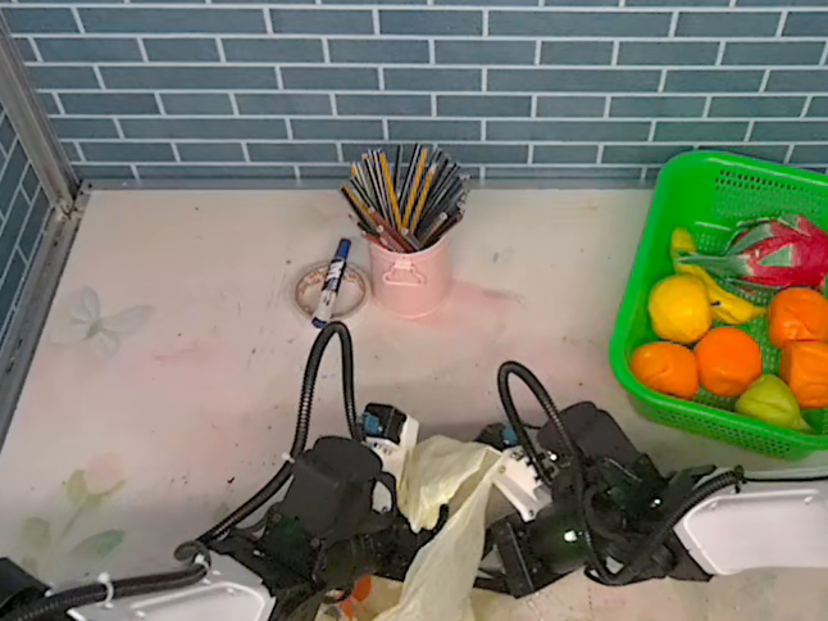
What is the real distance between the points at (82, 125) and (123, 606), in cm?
82.7
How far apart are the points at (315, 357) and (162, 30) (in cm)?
55.8
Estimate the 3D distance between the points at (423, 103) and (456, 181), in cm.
20.5
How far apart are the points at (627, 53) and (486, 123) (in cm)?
20.0
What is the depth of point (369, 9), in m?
1.07
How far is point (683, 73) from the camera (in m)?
1.13
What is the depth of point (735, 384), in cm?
99.5
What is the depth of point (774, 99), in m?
1.17
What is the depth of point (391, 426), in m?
0.82
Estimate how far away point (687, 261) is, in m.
1.09
